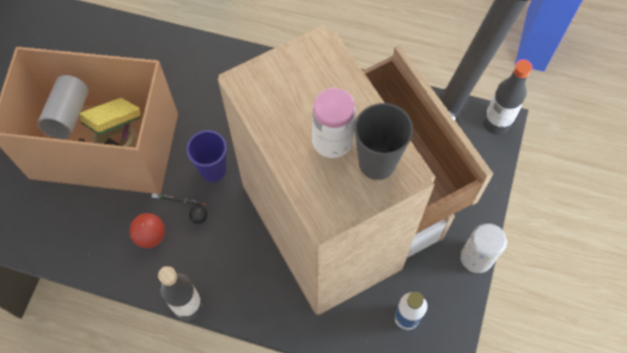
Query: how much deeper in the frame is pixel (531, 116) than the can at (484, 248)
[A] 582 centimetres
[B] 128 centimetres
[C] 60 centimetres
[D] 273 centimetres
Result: B
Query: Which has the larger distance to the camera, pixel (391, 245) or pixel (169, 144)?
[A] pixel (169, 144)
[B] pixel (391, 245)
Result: A
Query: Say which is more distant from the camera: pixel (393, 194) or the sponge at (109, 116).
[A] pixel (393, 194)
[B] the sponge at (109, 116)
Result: B
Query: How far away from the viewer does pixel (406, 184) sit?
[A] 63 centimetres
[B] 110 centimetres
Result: B
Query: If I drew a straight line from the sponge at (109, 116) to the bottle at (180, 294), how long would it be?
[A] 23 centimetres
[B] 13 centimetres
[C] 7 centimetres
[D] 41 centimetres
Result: D
